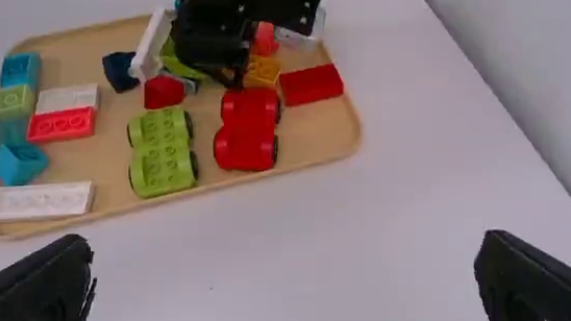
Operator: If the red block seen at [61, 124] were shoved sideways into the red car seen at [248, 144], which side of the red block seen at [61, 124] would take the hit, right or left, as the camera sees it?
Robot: Right
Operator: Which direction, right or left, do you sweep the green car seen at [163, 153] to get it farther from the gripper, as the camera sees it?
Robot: Left
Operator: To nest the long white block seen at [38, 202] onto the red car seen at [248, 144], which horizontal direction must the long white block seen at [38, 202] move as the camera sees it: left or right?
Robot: Right
